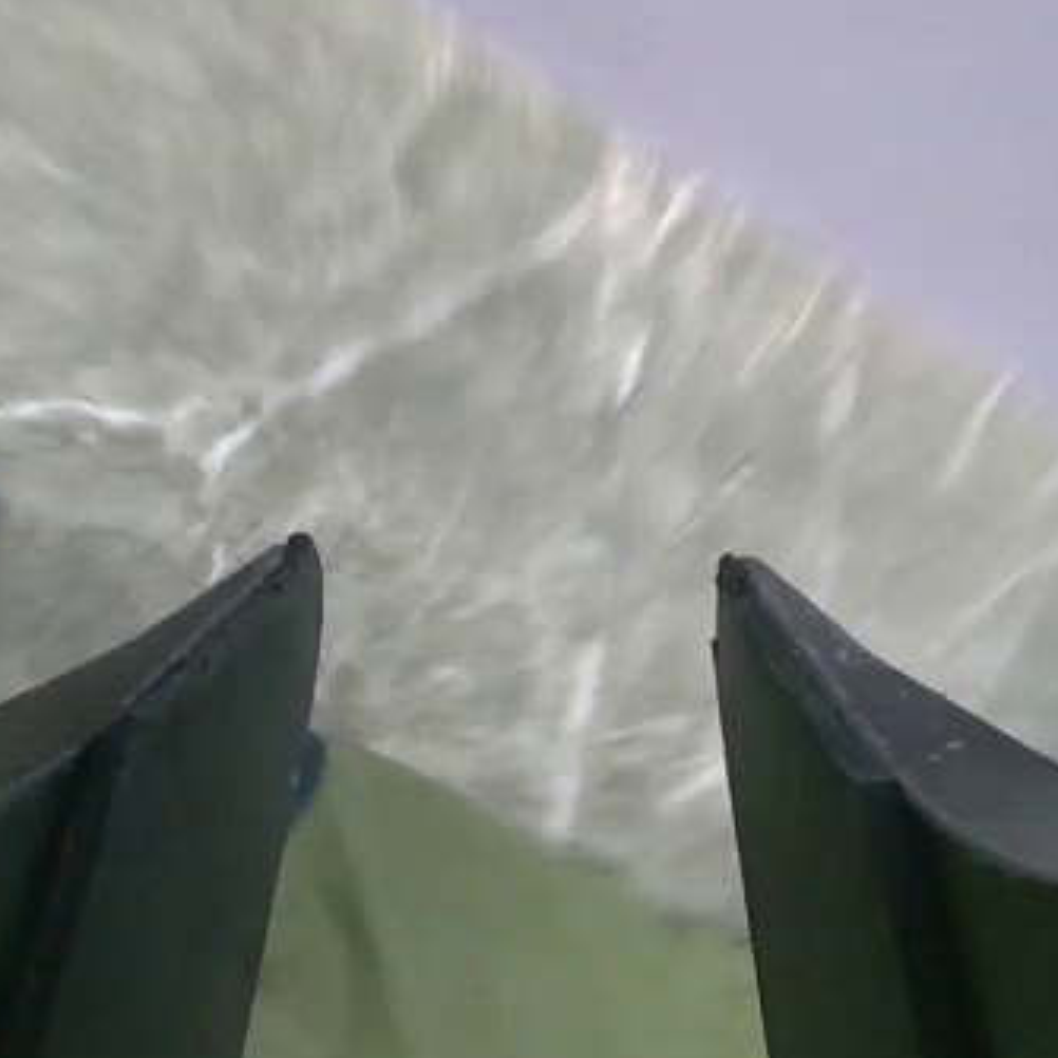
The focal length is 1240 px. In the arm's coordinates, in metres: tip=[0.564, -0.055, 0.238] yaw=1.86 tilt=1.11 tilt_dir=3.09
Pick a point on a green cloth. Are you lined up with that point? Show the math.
Green cloth: pixel (479, 1015)
Going straight down, the gripper lands at: (70, 573)
Gap right in the image ≈ 0.135 m
Gap up in the image ≈ -0.139 m
Image right, in the arm's axes = (cos(yaw), sin(yaw)) = (cos(1.86), sin(1.86)) = (-0.285, 0.958)
Image up, in the arm's axes = (-sin(yaw), cos(yaw)) = (-0.958, -0.285)
Move = gap right · image right + gap up · image up = 0.135 · (-0.285, 0.958) + (-0.139) · (-0.958, -0.285) = (0.095, 0.169) m
New position = tip + move = (0.564, -0.055) + (0.095, 0.169) = (0.659, 0.114) m
Distance to move = √(0.095² + 0.169²) = 0.194 m
Lined up (within 0.02 m)? 0.194 ≥ 0.02, so no
